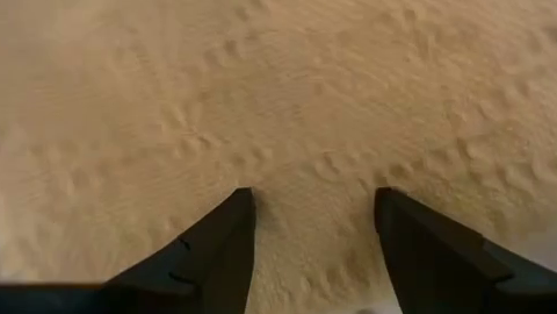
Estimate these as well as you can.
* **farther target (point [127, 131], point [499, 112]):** Point [127, 131]
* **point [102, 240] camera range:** 13 centimeters
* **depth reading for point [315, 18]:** 11 centimeters
